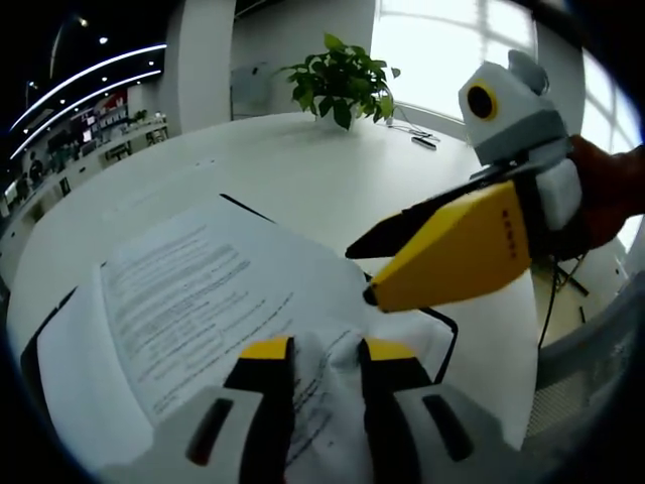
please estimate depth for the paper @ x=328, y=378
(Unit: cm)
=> Depth: 10 cm.
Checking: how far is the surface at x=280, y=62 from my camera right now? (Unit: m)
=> Maybe 2.01 m.
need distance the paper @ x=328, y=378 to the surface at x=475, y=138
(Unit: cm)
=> Approximately 19 cm.
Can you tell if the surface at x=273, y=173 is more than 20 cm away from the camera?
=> Yes.
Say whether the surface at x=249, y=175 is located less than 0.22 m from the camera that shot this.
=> No.
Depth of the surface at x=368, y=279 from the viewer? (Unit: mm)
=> Approximately 173 mm.
